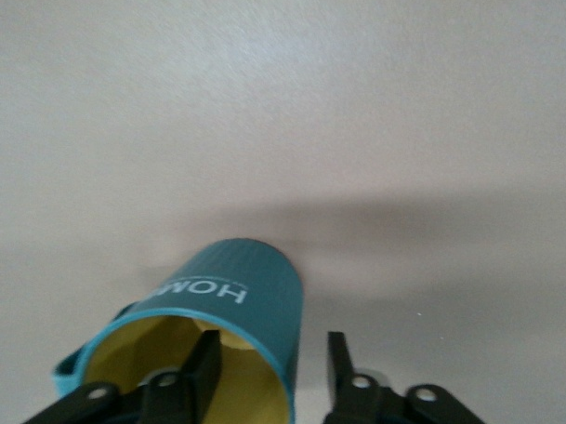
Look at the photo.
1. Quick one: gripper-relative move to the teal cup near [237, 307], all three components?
Left 1.3 centimetres, up 2.9 centimetres, back 2.2 centimetres
